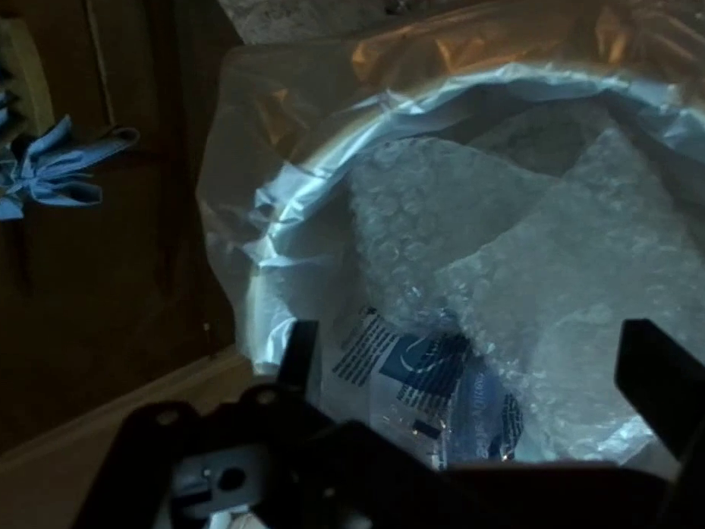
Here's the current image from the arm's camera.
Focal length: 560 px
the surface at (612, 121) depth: 20.5 cm.
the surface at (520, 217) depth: 22.5 cm.
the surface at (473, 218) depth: 22.5 cm.
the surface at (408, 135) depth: 19.4 cm.
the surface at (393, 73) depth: 18.3 cm.
